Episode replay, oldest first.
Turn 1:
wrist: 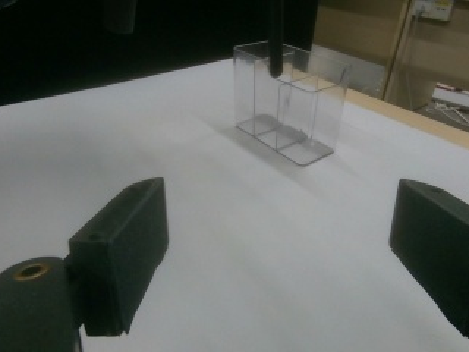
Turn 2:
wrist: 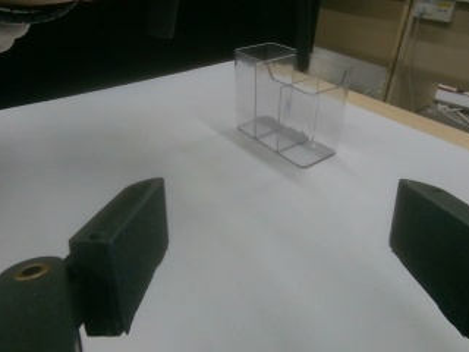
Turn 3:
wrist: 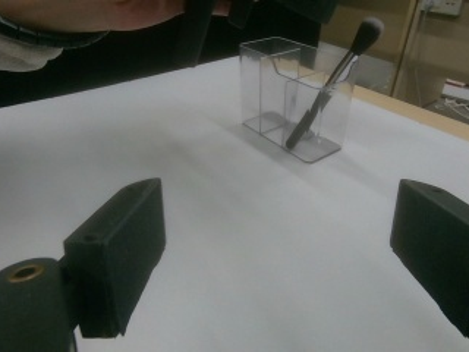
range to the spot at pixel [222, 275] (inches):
9.4
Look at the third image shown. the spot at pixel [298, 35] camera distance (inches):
42.3
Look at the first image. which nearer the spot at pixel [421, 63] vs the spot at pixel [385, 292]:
spot at pixel [385, 292]
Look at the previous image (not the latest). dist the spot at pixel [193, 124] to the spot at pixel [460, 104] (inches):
86.7
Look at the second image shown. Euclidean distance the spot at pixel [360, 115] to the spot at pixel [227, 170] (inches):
9.4
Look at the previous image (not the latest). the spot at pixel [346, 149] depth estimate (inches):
15.2
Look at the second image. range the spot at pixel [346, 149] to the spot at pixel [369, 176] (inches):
2.3
